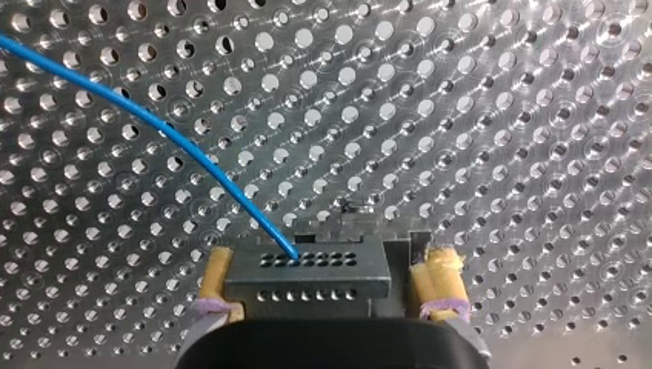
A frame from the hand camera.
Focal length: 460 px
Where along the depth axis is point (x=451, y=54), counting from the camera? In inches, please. 10.4 in.
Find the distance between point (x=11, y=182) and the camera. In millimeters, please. 310 mm.
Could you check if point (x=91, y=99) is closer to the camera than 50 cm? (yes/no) Yes.
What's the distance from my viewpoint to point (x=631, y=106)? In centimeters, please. 27.2 cm.
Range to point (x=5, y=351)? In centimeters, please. 36.6 cm.
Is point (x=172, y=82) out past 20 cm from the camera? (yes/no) Yes.
